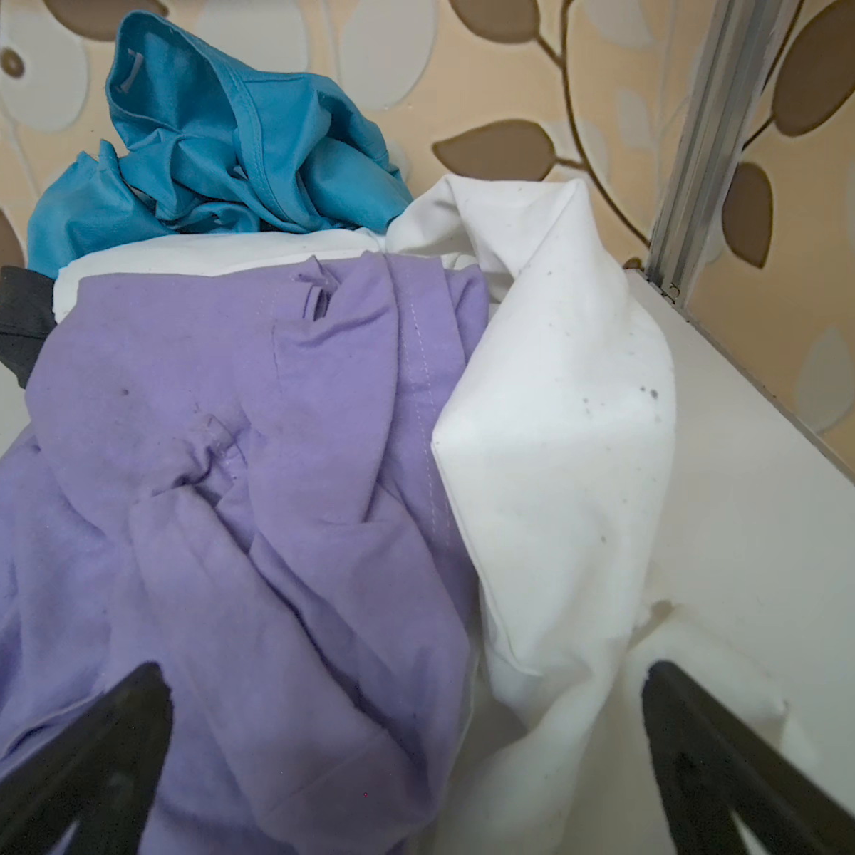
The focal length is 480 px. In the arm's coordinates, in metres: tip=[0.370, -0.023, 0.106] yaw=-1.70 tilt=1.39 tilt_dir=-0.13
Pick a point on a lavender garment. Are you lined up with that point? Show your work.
Lavender garment: pixel (208, 521)
Where the gripper would land, going straight down: (401, 774)
Gap right in the image ≈ -0.061 m
Gap up in the image ≈ 0.060 m
Image right, in the arm's axes = (cos(yaw), sin(yaw)) = (cos(-1.70), sin(-1.70)) = (-0.129, -0.992)
Image up, in the arm's axes = (-sin(yaw), cos(yaw)) = (0.992, -0.129)
Move = gap right × image right + gap up × image up = -0.061 × (-0.129, -0.992) + 0.060 × (0.992, -0.129) = (0.067, 0.053) m
Target = tip + move = (0.370, -0.023) + (0.067, 0.053) = (0.437, 0.030) m
Length of the move = √(0.067² + 0.053²) = 0.085 m
Lined up (within 0.02 m)? 0.085 ≥ 0.02, so no
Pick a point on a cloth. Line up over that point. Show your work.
Cloth: pixel (18, 328)
Where the gripper would land, going straight down: (401, 774)
Gap right in the image ≈ -0.210 m
Gap up in the image ≈ 0.197 m
Image right, in the arm's axes = (cos(yaw), sin(yaw)) = (cos(-1.70), sin(-1.70)) = (-0.129, -0.992)
Image up, in the arm's axes = (-sin(yaw), cos(yaw)) = (0.992, -0.129)
Move = gap right × image right + gap up × image up = -0.210 × (-0.129, -0.992) + 0.197 × (0.992, -0.129) = (0.223, 0.183) m
Target = tip + move = (0.370, -0.023) + (0.223, 0.183) = (0.593, 0.160) m
Length of the move = √(0.223² + 0.183²) = 0.288 m
Lined up already (within 0.02 m)? 0.288 ≥ 0.02, so no
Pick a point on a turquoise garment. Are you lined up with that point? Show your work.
Turquoise garment: pixel (256, 149)
Where the gripper would land, going straight down: (401, 774)
Gap right in the image ≈ -0.082 m
Gap up in the image ≈ 0.276 m
Image right, in the arm's axes = (cos(yaw), sin(yaw)) = (cos(-1.70), sin(-1.70)) = (-0.129, -0.992)
Image up, in the arm's axes = (-sin(yaw), cos(yaw)) = (0.992, -0.129)
Move = gap right × image right + gap up × image up = -0.082 × (-0.129, -0.992) + 0.276 × (0.992, -0.129) = (0.284, 0.046) m
Target = tip + move = (0.370, -0.023) + (0.284, 0.046) = (0.654, 0.023) m
Length of the move = √(0.284² + 0.046²) = 0.288 m
Lined up (within 0.02 m)? 0.288 ≥ 0.02, so no
